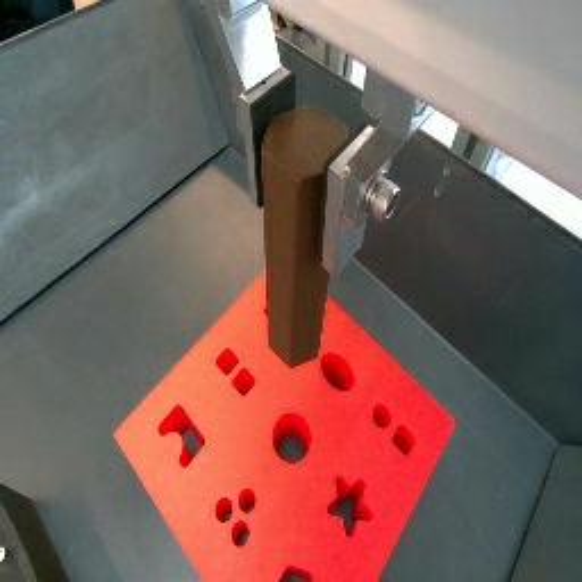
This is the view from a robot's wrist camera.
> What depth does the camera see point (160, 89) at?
50.2 cm
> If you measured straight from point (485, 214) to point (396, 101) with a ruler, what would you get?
26.9 cm
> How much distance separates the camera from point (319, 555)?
28.6 cm
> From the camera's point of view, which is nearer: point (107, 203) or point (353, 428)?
point (353, 428)
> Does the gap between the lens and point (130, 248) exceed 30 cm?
yes
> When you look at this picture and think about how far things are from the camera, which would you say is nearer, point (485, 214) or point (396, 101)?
point (396, 101)
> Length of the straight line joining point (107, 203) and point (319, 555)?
41.9 cm
